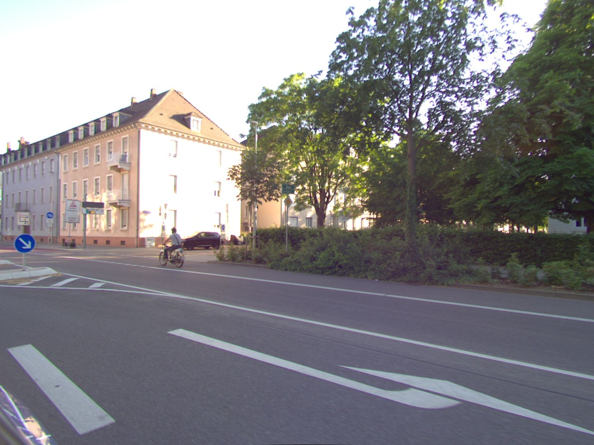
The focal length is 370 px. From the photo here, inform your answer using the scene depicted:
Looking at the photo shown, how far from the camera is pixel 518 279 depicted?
11.0 m

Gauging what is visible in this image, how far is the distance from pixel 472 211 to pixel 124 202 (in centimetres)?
3005

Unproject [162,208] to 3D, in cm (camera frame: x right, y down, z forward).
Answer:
(-1295, -128, 3616)

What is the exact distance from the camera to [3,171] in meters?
59.3

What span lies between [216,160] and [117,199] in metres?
11.2

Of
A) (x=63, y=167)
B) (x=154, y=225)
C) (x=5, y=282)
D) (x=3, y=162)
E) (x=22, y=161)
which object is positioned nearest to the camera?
(x=5, y=282)

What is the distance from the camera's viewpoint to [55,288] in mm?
9505

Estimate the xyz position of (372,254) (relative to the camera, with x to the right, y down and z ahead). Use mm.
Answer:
(2742, 1132, 13226)

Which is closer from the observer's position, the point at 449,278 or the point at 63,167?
the point at 449,278

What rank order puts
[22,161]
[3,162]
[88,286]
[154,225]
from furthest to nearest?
1. [3,162]
2. [22,161]
3. [154,225]
4. [88,286]

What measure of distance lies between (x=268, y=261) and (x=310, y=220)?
3539 cm

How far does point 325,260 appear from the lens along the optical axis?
553 inches

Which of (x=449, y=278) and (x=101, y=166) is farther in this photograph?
(x=101, y=166)

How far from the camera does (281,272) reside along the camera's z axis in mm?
14717

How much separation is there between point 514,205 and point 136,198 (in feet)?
101

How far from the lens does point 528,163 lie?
15581 mm

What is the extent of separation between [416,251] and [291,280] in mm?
4360

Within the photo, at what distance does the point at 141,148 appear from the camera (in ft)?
113

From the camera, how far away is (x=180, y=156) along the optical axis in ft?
124

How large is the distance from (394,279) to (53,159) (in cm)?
4997

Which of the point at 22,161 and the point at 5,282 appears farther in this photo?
the point at 22,161

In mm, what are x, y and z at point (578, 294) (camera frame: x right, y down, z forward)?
(6791, 1680, 8728)

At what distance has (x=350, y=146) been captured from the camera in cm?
1446
